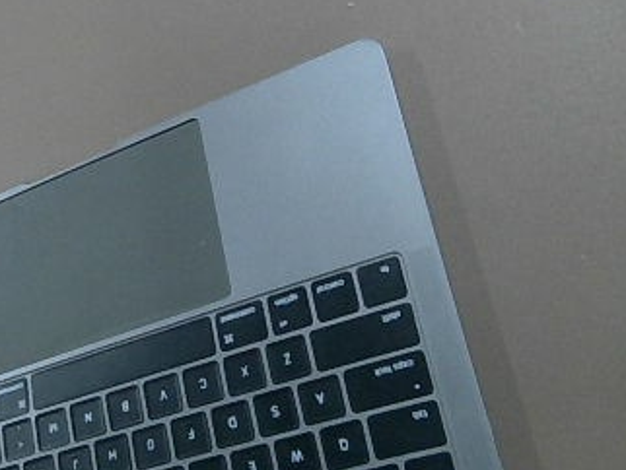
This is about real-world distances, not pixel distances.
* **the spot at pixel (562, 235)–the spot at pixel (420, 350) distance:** 6 centimetres
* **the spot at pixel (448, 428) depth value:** 32 centimetres
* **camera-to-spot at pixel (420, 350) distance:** 33 centimetres
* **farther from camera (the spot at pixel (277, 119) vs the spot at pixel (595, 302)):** the spot at pixel (277, 119)
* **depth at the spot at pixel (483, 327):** 33 centimetres
